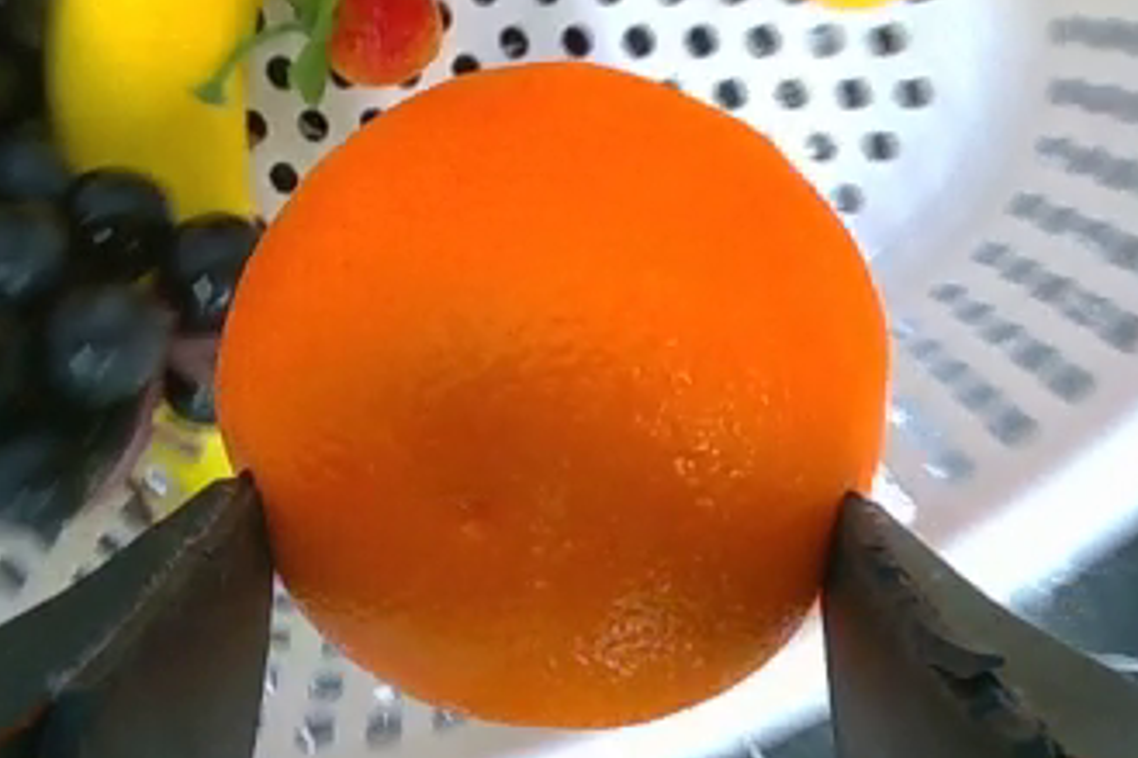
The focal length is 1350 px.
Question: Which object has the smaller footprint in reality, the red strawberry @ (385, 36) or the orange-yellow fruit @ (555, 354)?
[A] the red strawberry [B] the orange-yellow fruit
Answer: A

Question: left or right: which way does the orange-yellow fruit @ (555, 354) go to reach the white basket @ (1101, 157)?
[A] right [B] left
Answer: A

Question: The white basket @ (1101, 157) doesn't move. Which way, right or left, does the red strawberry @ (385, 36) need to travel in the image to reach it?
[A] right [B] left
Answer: A

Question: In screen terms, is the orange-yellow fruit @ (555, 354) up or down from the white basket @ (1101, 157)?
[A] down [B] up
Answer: A

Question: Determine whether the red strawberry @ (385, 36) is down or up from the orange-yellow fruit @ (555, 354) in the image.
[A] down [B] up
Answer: B

